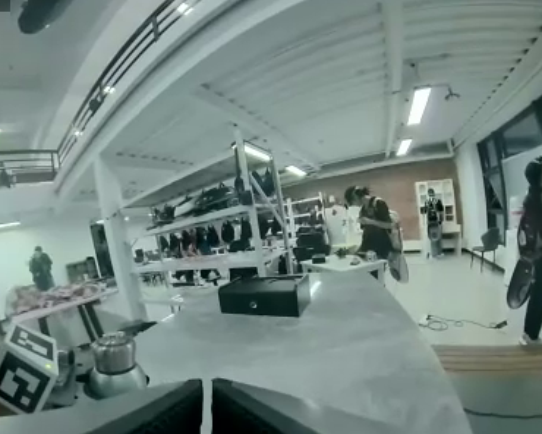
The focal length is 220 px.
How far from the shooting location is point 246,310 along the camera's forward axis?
1.923 ft

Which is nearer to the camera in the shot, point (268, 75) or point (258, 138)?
point (268, 75)

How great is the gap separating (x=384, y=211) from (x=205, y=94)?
7.511 feet

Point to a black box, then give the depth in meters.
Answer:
(264, 295), 0.565 meters

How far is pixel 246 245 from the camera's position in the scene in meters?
2.514

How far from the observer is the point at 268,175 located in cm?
222.9

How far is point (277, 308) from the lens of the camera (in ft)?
1.810

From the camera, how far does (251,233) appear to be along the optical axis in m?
2.441

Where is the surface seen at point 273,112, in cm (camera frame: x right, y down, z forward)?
(7.7, -154.7, 333.1)

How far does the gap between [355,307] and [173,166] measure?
14.518ft

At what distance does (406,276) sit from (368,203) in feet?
3.132

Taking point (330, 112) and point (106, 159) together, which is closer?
point (106, 159)

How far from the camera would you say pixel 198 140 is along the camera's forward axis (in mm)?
3601

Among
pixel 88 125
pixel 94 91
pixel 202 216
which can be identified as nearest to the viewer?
pixel 202 216

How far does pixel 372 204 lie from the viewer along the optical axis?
2495mm

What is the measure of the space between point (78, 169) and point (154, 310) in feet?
8.860

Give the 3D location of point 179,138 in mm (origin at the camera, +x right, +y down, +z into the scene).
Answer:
(-1387, -1310, 3368)

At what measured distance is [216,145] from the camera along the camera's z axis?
4.042 meters
